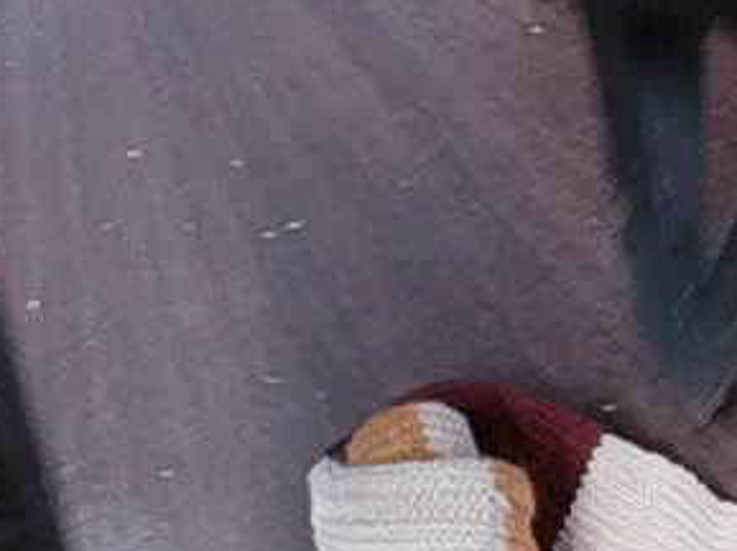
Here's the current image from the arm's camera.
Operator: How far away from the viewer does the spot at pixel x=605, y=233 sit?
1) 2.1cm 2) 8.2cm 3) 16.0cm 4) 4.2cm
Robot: 3) 16.0cm
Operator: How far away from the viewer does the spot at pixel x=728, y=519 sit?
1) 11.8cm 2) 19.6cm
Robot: 1) 11.8cm
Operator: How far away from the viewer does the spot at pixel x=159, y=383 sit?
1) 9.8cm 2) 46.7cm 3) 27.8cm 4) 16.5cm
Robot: 4) 16.5cm
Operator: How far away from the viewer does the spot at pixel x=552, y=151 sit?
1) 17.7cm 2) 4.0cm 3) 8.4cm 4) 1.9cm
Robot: 1) 17.7cm
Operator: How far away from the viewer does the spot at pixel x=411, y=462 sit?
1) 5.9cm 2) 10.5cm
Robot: 2) 10.5cm
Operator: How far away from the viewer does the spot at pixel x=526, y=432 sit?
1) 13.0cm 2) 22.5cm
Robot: 1) 13.0cm
